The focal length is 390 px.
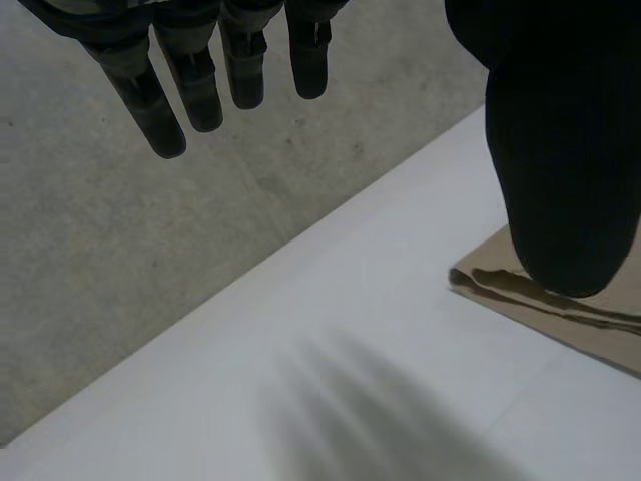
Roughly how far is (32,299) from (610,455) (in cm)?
68.8

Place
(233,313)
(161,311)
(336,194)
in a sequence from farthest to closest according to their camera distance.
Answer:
(336,194)
(161,311)
(233,313)

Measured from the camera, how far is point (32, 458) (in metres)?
0.472

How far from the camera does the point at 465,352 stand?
0.830ft

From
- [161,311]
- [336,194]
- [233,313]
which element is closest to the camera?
[233,313]

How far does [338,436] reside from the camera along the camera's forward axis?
24.6 centimetres

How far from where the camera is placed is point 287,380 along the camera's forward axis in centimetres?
32.8

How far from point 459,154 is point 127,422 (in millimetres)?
583

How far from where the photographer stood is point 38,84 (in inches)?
21.76

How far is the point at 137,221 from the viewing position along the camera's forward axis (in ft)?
2.041

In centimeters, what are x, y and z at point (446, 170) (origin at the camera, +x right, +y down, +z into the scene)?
(18.8, -11.0, 59.2)

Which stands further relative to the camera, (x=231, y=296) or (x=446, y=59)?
(x=446, y=59)

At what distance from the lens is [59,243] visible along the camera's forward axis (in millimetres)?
583

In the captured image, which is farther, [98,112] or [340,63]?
[340,63]

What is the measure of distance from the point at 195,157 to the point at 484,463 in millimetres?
595

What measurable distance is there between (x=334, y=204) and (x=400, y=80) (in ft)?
0.936

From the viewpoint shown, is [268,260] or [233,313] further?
[268,260]

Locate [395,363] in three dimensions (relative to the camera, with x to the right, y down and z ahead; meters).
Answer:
(0.052, 0.085, 0.278)

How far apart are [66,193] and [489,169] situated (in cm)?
59.9

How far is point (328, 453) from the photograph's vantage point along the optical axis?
238 millimetres

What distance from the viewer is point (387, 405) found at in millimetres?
248

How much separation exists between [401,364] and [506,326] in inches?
2.92

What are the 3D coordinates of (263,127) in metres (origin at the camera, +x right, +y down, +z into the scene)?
(-0.100, -0.202, 0.685)
